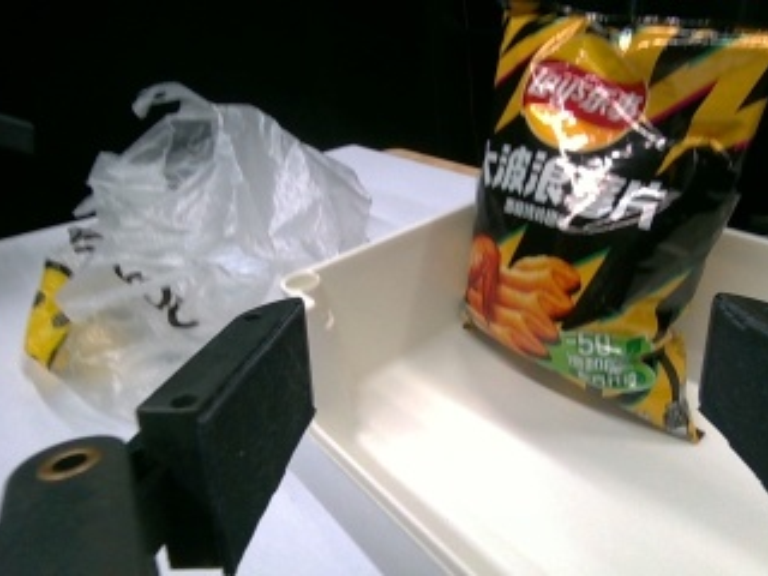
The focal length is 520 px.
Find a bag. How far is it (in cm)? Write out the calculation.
Position in the image: (224, 205)
Endpoints: (95, 403), (280, 126)
Size in pixels = √((280 - 95)² + (403 - 126)²) = 333 px
Physical size ≈ 20.5 cm
Distance from the camera = focal length × physical size / size in pixels = 520 × 20.5 / 333 = 32.0 cm
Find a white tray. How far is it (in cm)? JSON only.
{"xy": [524, 481], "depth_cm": 24.6}
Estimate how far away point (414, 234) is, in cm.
30.0
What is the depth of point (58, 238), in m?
0.509
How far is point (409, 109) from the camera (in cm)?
160.3
